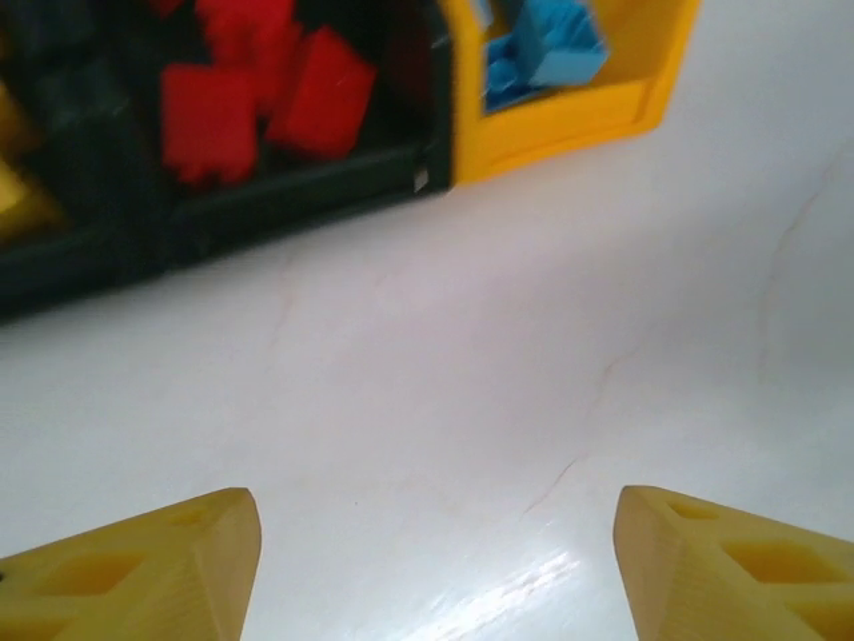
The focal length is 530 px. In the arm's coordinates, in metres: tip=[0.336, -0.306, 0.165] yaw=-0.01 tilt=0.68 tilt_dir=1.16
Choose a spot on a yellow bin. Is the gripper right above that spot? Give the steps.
Yellow bin: at (629, 99)
Going straight down, the gripper lands at: (337, 453)
Gap right in the picture ≈ 0.128 m
Gap up in the picture ≈ 0.163 m
Picture right, in the arm's axes = (cos(yaw), sin(yaw)) = (cos(-0.01), sin(-0.01)) = (1.000, -0.010)
Picture up, in the arm's axes = (-sin(yaw), cos(yaw)) = (0.010, 1.000)
Move = gap right * picture right + gap up * picture up = 0.128 * (1.000, -0.010) + 0.163 * (0.010, 1.000) = (0.130, 0.162) m
New position = tip + move = (0.336, -0.306) + (0.130, 0.162) = (0.466, -0.144) m
Length of the move = sqrt(0.130^2 + 0.162^2) = 0.208 m
Lined up (within 0.02 m)? 0.208 >= 0.02, so no
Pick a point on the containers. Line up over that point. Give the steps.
Containers: at (267, 200)
Going straight down, the gripper lands at: (337, 453)
Gap right in the picture ≈ -0.034 m
Gap up in the picture ≈ 0.097 m
Picture right, in the arm's axes = (cos(yaw), sin(yaw)) = (cos(-0.01), sin(-0.01)) = (1.000, -0.010)
Picture up, in the arm's axes = (-sin(yaw), cos(yaw)) = (0.010, 1.000)
Move = gap right * picture right + gap up * picture up = -0.034 * (1.000, -0.010) + 0.097 * (0.010, 1.000) = (-0.033, 0.097) m
New position = tip + move = (0.336, -0.306) + (-0.033, 0.097) = (0.303, -0.209) m
Length of the move = sqrt((-0.033)^2 + 0.097^2) = 0.102 m
Already lined up (within 0.02 m)? 0.102 >= 0.02, so no
